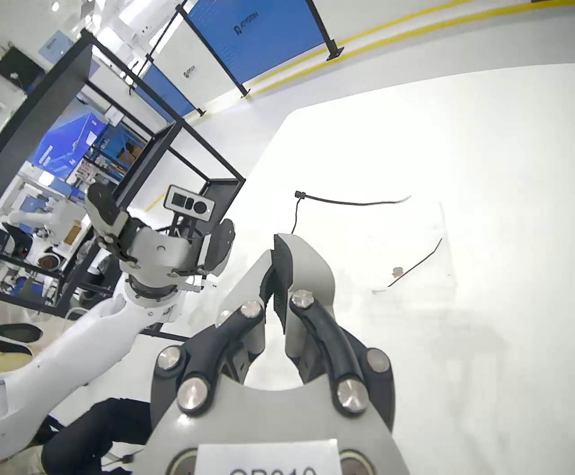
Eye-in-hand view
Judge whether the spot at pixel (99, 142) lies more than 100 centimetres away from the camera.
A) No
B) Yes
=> B
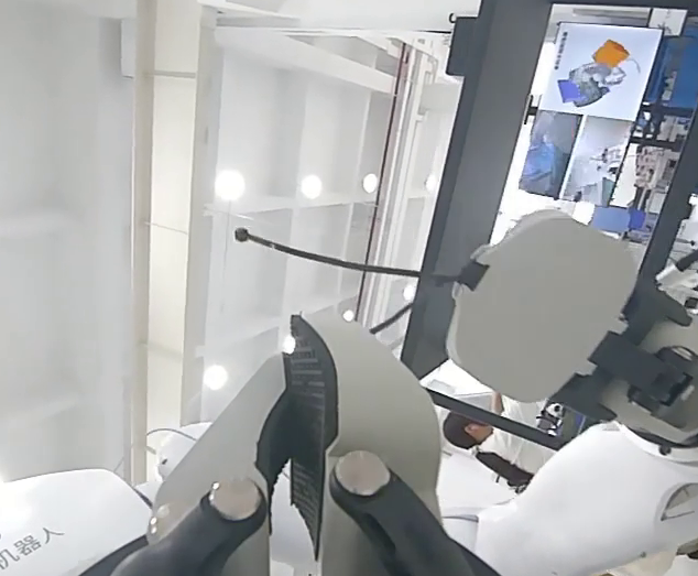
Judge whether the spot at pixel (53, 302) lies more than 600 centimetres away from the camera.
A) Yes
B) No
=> B
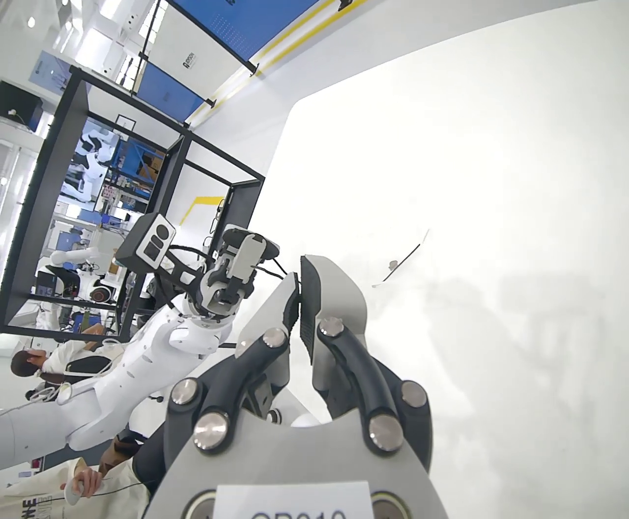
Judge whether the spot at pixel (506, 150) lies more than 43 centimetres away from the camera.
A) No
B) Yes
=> A
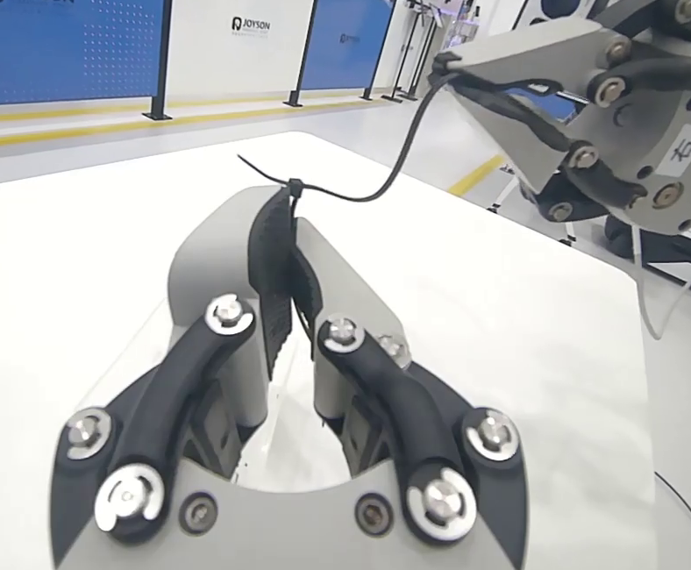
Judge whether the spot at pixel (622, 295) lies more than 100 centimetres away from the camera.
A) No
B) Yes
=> A
